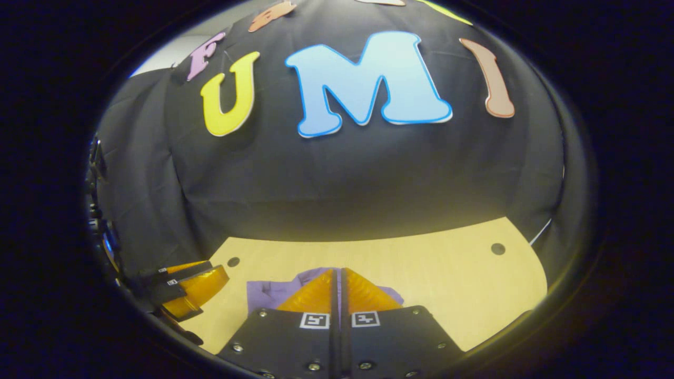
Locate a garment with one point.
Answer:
(389, 292)

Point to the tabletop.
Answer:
(497, 248)

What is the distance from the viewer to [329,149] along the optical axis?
0.41m

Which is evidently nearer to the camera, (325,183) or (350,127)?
(350,127)

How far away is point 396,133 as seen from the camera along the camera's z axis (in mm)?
359

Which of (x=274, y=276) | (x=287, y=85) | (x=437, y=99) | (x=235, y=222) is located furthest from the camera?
(x=235, y=222)

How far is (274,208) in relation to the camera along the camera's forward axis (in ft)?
1.76

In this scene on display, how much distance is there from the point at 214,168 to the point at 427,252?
780 millimetres

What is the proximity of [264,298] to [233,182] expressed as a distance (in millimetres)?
441

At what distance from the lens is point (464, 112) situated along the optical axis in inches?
11.50

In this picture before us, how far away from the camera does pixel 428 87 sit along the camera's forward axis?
27.9cm

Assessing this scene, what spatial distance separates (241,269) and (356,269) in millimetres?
379

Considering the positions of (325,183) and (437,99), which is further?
(325,183)

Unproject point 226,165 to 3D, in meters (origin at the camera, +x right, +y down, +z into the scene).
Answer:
(-0.391, -0.114, 0.492)

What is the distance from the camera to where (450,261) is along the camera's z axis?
34.0 centimetres

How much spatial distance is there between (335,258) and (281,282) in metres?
0.17

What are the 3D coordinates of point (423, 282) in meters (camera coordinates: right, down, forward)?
(0.202, 0.238, 0.312)

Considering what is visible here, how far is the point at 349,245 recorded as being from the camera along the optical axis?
1.681ft

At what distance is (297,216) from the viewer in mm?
533
